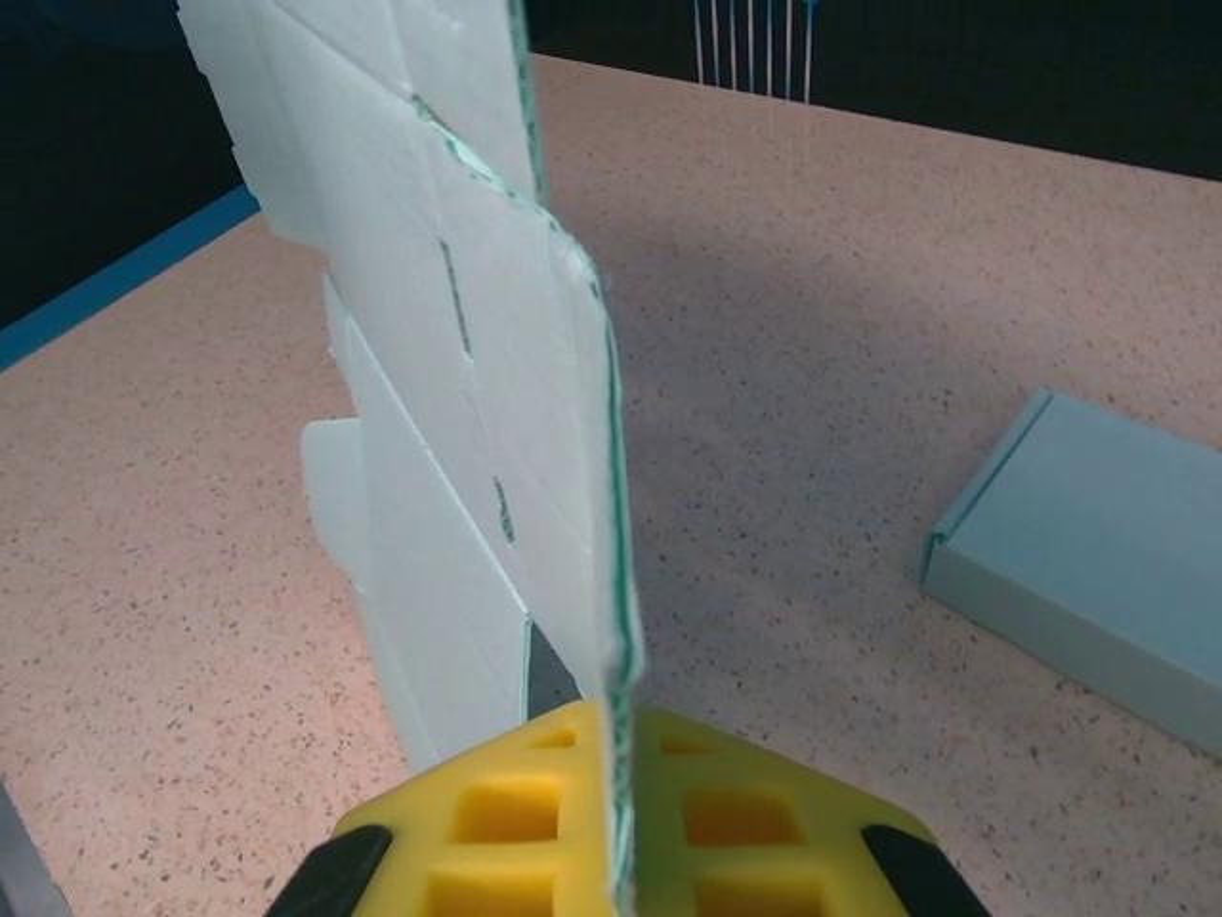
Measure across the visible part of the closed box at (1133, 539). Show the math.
Physical size ≈ 11.0 cm
Opposite edges: (1060, 673), (1188, 442)
Size in pixels = √((1188 - 1060)² + (673 - 442)²) = 264 px
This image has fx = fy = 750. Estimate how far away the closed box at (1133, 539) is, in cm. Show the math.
Depth = focal length × physical size / size in pixels = 750 × 11.0 / 264 = 31.2 cm
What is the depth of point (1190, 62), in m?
0.45
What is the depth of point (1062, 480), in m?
0.31
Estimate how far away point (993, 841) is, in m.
0.27
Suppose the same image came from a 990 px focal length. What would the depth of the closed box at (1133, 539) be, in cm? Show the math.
Depth = focal length × physical size / size in pixels = 990 × 11.0 / 264 = 41.2 cm
